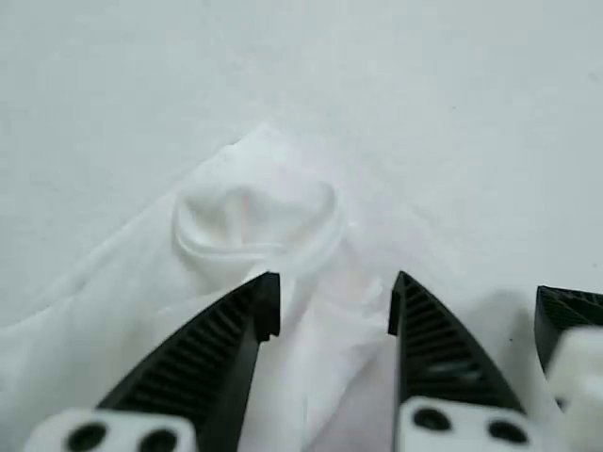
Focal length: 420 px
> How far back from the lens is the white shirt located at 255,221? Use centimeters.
20.4 cm
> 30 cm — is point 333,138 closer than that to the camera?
yes
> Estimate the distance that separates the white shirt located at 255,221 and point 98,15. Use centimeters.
13.6 cm
